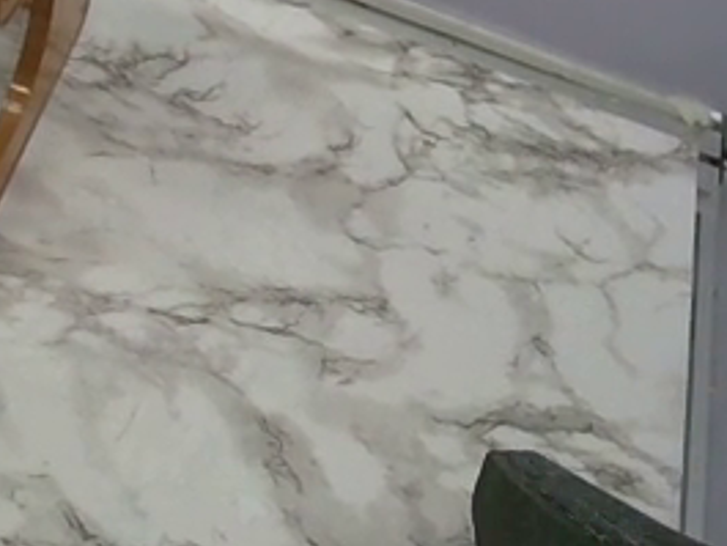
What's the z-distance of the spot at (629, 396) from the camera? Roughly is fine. Around 59 cm
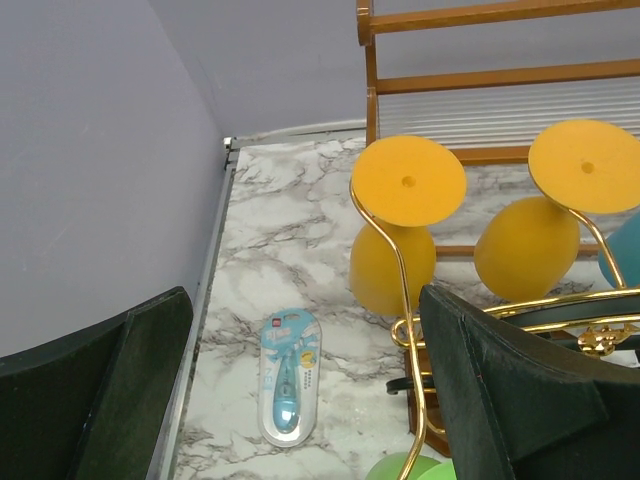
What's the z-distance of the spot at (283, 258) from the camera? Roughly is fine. Around 58 cm
